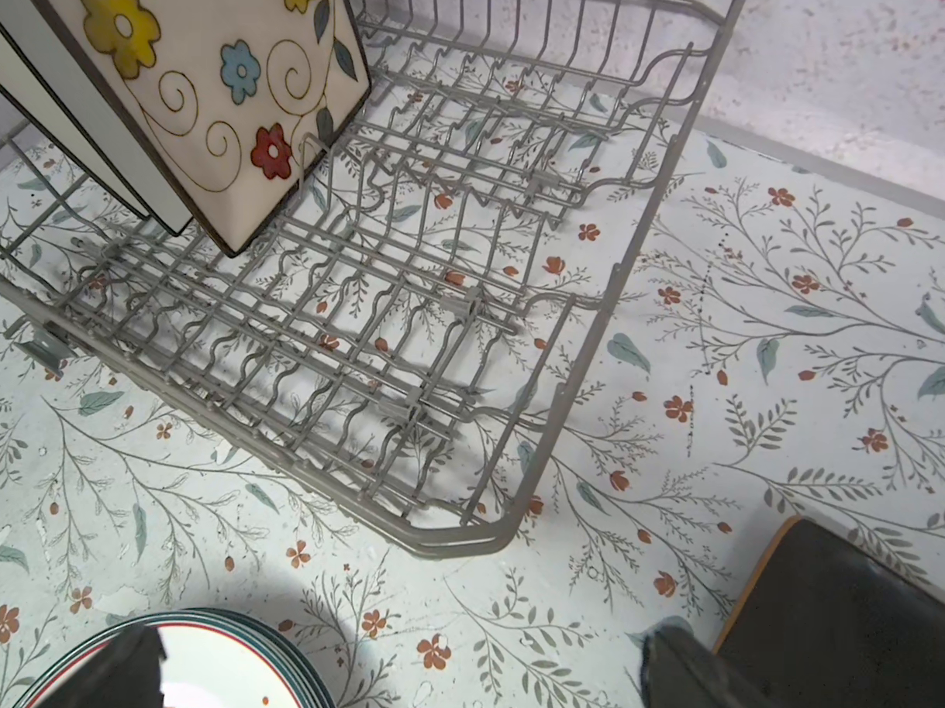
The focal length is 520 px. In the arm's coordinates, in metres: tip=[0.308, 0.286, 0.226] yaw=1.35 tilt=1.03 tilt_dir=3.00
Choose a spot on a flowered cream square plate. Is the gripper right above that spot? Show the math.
Flowered cream square plate: at (207, 29)
Spot straight below the gripper: (451, 686)
Error right in the image ≈ -0.135 m
Error up in the image ≈ 0.347 m
Image right, in the arm's axes = (cos(yaw), sin(yaw)) = (cos(1.35), sin(1.35)) = (0.219, 0.976)
Image up, in the arm's axes = (-sin(yaw), cos(yaw)) = (-0.976, 0.219)
Move = error right × image right + error up × image up = -0.135 × (0.219, 0.976) + 0.347 × (-0.976, 0.219) = (-0.368, -0.056) m
New position = tip + move = (0.308, 0.286) + (-0.368, -0.056) = (-0.060, 0.230) m
Length of the move = √((-0.368)² + (-0.056)²) = 0.372 m
Lined up (within 0.02 m)? 0.372 ≥ 0.02, so no
